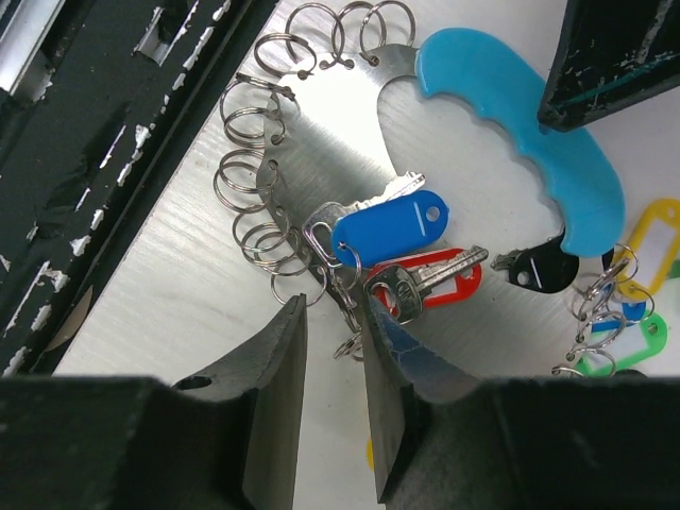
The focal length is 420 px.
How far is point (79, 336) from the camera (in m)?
0.168
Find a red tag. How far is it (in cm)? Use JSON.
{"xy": [465, 287], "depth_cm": 17.1}
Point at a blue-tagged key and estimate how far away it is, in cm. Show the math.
Position in the image: (380, 233)
Opposite edges: (334, 249), (447, 210)
Apparent span = sqrt((447 - 334)^2 + (249 - 210)^2) = 120 px
Actual span ≈ 4.9 cm
Distance = focal length * actual span / apparent span = 420 * 4.9 / 120 = 17.1 cm
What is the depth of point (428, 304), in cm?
17.0
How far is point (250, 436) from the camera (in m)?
0.052
